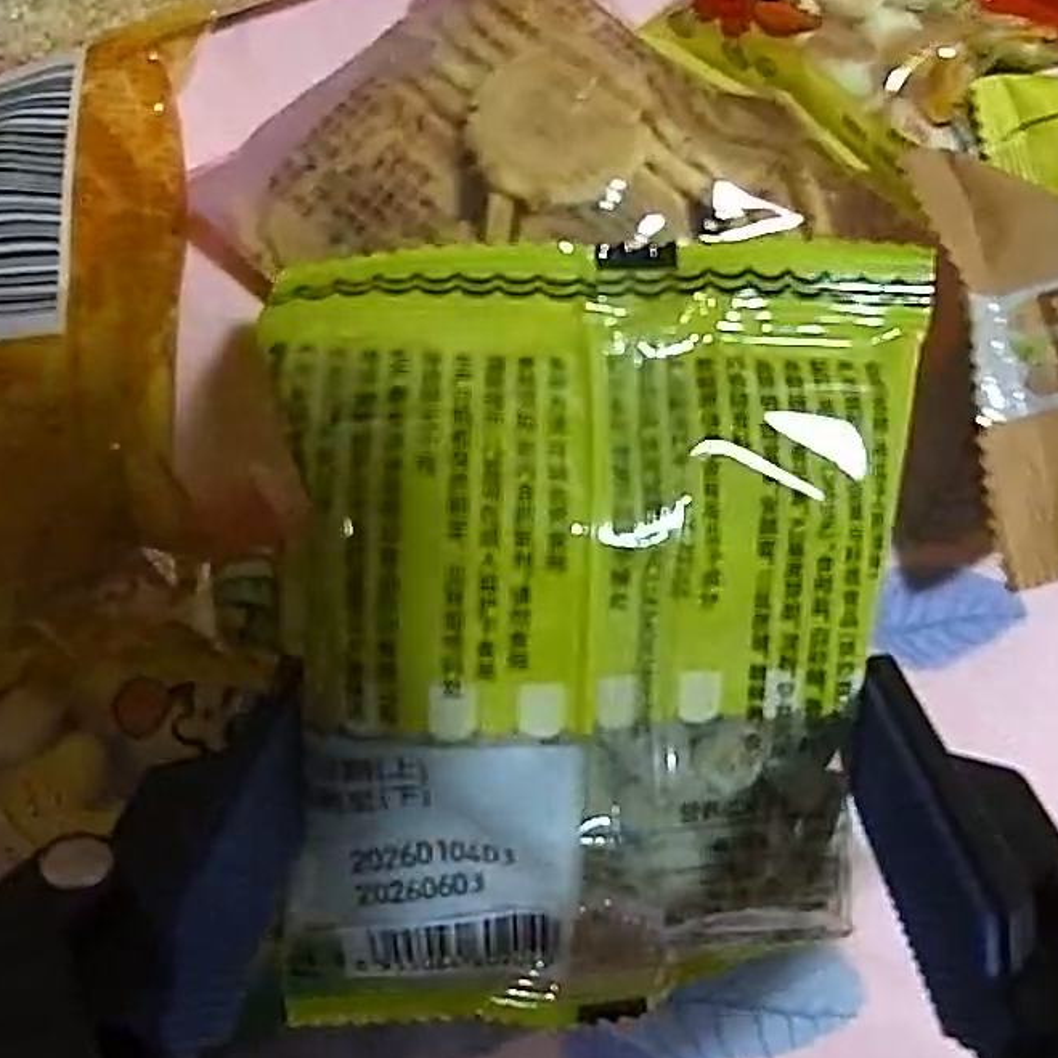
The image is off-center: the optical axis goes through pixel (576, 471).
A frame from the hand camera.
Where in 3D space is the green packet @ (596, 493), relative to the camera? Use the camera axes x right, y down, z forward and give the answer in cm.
(0.2, 0.8, 10.3)
